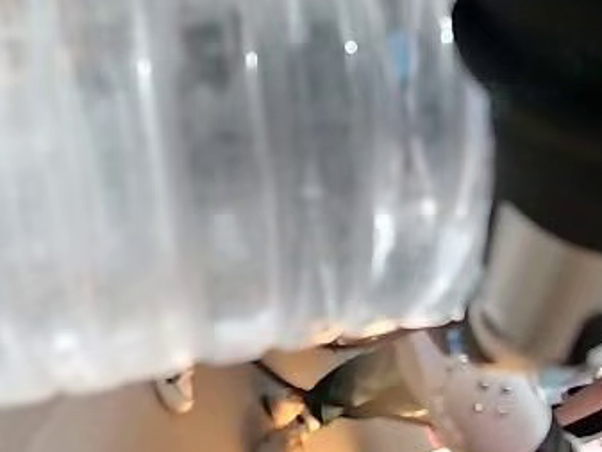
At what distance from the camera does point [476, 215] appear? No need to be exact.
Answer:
About 9 centimetres.
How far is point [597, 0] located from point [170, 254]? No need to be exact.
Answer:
About 7 centimetres.
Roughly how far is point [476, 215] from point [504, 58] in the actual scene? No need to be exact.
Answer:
About 3 centimetres.
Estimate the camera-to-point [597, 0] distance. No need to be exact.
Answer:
About 5 centimetres.
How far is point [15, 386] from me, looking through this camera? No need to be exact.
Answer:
About 11 centimetres.
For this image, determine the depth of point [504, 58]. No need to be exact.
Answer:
About 6 centimetres.
